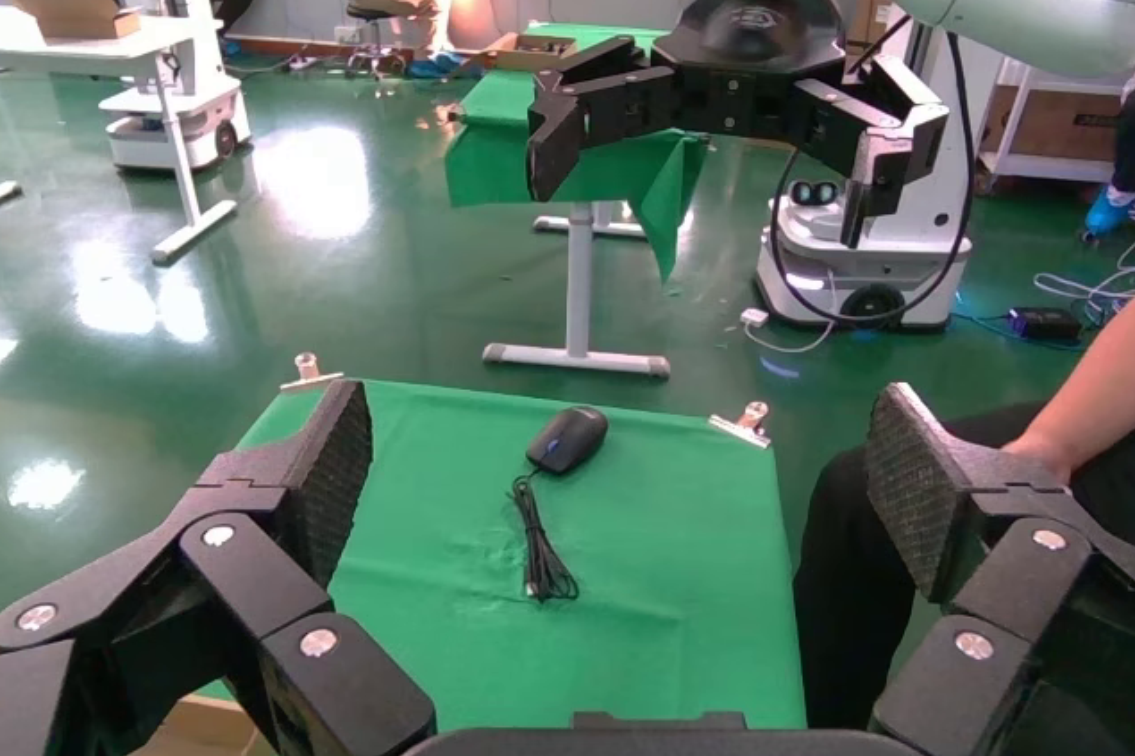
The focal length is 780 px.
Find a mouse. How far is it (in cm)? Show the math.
Position in the image: (567, 442)
Edge pixels: (539, 470), (597, 411)
Apparent size = sqrt((597 - 539)^2 + (470 - 411)^2) = 83 px
Actual size ≈ 9.4 cm
Distance from the camera = focal length * actual size / apparent size = 780 * 9.4 / 83 = 88.3 cm
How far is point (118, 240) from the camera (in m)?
2.775
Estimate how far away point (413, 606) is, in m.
0.672
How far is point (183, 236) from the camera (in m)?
2.767
